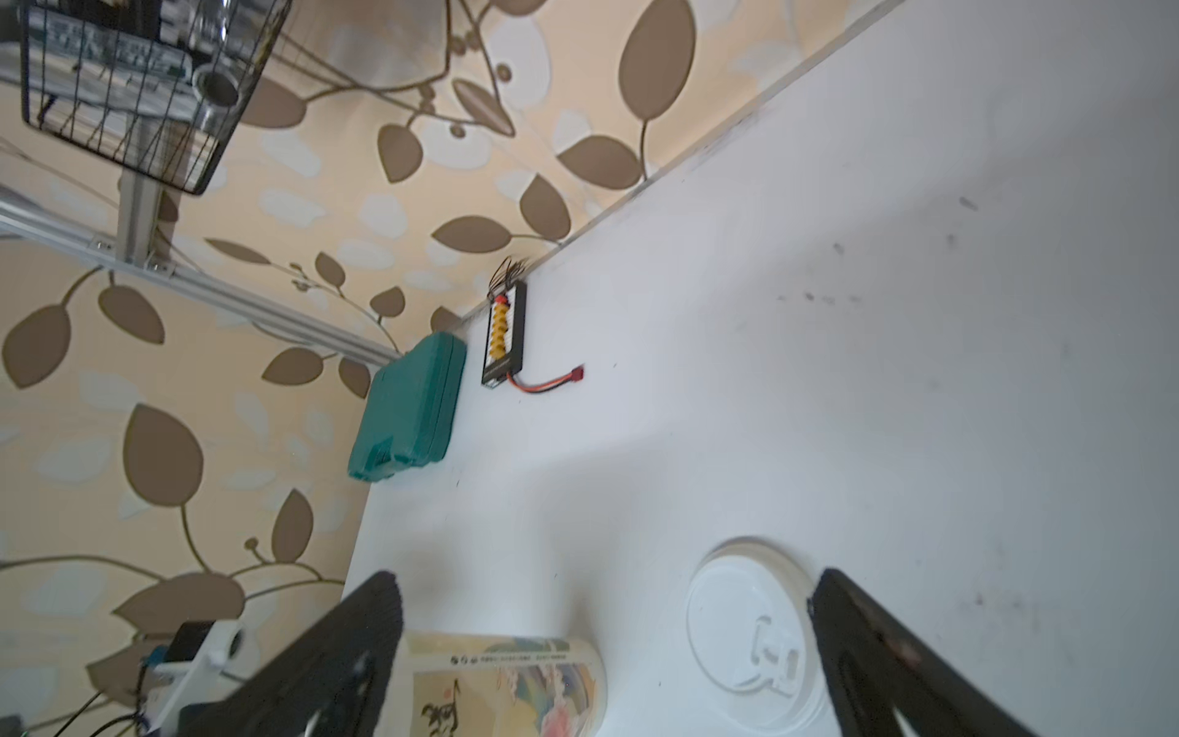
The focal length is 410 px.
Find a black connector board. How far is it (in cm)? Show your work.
Location: (505, 364)
Endpoints: (501, 382), (511, 283)
Apparent span = √((511 - 501)² + (382 - 283)²) = 100 px
True span ≈ 13.9 cm
Distance from the camera = focal length · true span / apparent span = 410 · 13.9 / 100 = 57.0 cm
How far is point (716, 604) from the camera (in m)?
0.268
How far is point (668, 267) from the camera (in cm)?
40.7
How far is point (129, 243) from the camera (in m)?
0.619
